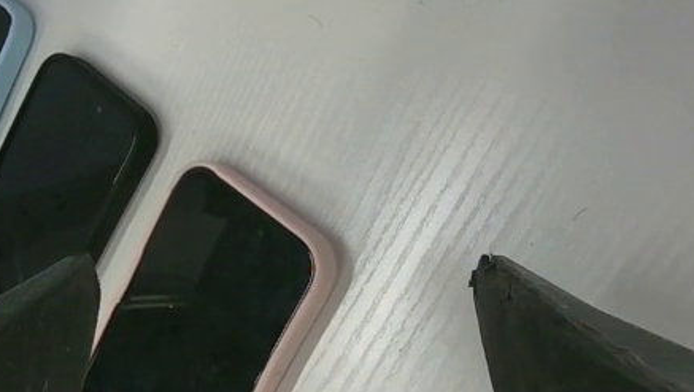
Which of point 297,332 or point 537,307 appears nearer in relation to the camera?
point 537,307

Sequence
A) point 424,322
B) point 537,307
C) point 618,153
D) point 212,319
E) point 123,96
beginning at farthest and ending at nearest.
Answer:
point 123,96, point 212,319, point 424,322, point 618,153, point 537,307

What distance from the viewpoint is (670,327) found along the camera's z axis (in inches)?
7.46

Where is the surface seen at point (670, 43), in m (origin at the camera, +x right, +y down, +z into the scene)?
(0.088, -0.042, 0.195)

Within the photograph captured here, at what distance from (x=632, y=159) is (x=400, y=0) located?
3.51 inches

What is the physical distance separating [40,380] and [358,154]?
142mm

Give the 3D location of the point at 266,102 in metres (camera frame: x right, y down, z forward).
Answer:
(-0.030, -0.035, 0.252)

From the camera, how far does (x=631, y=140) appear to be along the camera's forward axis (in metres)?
0.197

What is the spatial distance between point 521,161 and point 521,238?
0.023 metres

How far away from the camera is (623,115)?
199mm

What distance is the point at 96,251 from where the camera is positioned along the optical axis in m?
0.278

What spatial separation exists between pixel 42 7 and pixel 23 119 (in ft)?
0.185

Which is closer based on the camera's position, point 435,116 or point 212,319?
point 435,116

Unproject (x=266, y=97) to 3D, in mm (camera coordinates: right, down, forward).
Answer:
(-30, -36, 252)

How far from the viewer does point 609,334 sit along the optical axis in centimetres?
10.1

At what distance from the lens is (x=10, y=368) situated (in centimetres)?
9.8

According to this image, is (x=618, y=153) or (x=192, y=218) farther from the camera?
(x=192, y=218)

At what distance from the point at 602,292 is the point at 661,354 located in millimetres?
107

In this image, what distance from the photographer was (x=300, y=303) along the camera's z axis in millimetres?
230

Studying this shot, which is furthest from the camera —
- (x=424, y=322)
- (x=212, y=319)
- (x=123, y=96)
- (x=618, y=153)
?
(x=123, y=96)

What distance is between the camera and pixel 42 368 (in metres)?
0.110

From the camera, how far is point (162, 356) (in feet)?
0.833

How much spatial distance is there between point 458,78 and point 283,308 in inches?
3.73
